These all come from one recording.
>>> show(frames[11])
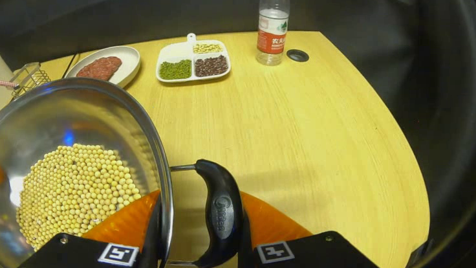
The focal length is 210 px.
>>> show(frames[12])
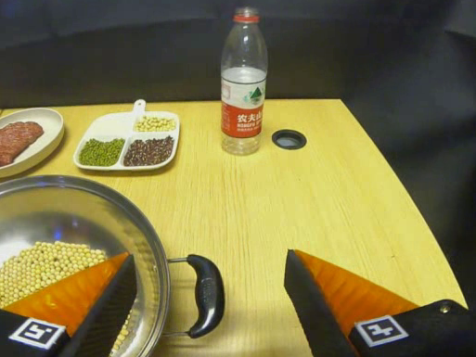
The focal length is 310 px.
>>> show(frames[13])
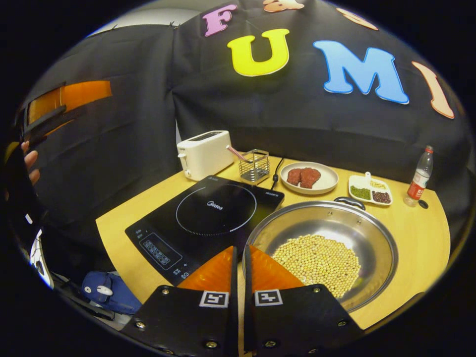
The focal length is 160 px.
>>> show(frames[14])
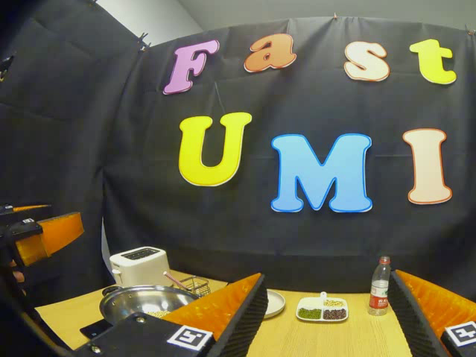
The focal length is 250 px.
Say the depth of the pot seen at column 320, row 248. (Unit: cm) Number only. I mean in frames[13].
25.3
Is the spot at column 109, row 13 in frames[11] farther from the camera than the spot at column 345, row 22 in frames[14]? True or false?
false
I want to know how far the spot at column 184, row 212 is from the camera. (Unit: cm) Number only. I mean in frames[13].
35.6
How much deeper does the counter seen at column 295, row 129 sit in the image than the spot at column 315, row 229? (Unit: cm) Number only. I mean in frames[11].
9.9
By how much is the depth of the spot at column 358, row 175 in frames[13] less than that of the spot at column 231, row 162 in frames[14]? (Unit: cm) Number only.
39.8
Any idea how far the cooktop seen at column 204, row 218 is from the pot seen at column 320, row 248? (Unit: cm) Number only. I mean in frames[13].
25.4
